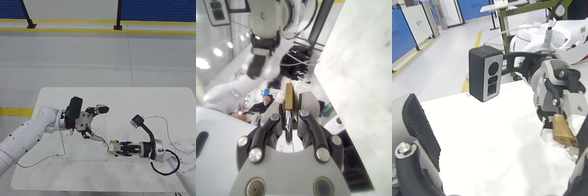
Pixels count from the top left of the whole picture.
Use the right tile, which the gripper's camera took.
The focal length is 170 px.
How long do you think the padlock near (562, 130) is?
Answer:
1.4 in
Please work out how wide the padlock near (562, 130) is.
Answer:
0.7 in
